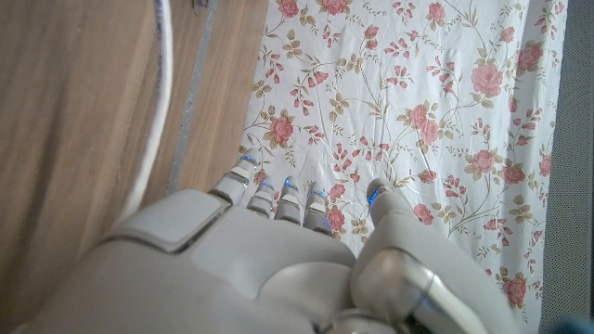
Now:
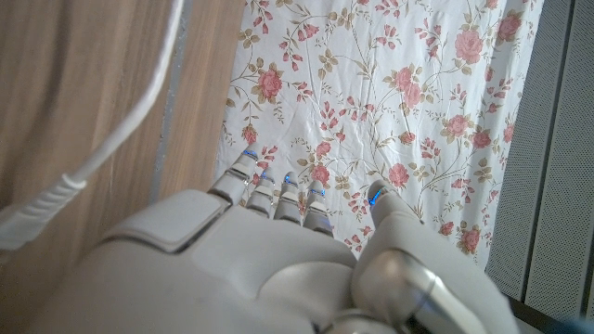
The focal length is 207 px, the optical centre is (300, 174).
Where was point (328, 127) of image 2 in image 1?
[341, 169]
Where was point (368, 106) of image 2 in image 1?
[382, 145]
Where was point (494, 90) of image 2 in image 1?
[521, 121]
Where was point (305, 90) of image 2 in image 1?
[317, 133]
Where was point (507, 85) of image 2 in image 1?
[536, 116]
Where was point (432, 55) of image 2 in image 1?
[447, 91]
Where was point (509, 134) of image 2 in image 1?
[546, 168]
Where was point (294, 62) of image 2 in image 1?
[305, 107]
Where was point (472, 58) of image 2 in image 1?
[492, 91]
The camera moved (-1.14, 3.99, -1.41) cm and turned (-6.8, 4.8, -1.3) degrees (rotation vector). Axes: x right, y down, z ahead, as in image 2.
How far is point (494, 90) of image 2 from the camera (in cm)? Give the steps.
In image 1: (521, 121)
Lens distortion: small, but non-square pixels can throw off triangulation
Depth by eye ≈ 61.8 cm
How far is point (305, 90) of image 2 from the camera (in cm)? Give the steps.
In image 1: (317, 133)
Lens distortion: small, but non-square pixels can throw off triangulation
Depth by eye ≈ 52.0 cm
